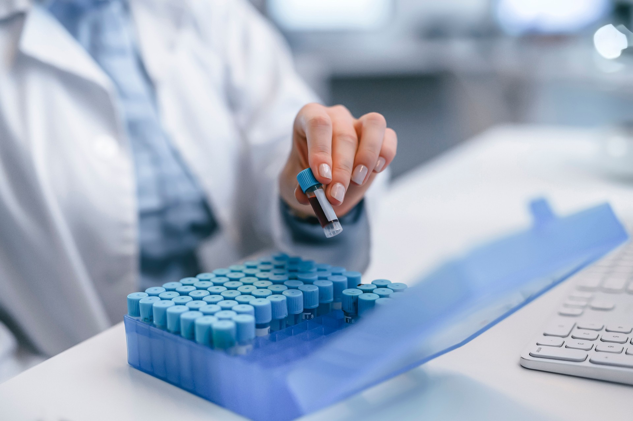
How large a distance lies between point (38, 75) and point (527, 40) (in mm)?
2446

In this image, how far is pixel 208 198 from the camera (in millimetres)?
661

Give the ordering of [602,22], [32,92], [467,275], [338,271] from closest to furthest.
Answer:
1. [467,275]
2. [338,271]
3. [32,92]
4. [602,22]

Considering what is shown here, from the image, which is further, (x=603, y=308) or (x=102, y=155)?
(x=102, y=155)

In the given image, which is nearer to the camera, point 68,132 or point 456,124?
point 68,132

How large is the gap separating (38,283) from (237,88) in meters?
0.36

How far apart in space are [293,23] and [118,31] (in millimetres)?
2091

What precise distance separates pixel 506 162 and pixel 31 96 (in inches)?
30.5

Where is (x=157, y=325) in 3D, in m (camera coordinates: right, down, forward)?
(-0.10, 0.07, 0.31)

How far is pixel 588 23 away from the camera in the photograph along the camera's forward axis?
2395 mm

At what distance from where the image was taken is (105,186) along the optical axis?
563 mm

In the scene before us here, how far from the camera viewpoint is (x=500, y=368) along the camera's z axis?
0.33m

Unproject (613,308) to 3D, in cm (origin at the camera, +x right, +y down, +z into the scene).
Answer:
(22, 7, 38)

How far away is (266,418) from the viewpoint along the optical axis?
27 cm

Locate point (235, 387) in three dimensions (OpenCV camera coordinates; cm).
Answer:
(-5, 10, 28)

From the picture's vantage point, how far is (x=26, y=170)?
20.7 inches

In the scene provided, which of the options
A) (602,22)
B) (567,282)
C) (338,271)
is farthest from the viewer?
(602,22)

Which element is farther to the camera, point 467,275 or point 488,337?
point 488,337

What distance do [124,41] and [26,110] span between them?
160mm

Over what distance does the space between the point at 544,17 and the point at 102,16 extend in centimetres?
233

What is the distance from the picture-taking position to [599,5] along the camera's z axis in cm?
236

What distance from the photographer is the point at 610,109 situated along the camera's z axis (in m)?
2.54

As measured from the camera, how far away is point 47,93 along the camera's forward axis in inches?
22.1
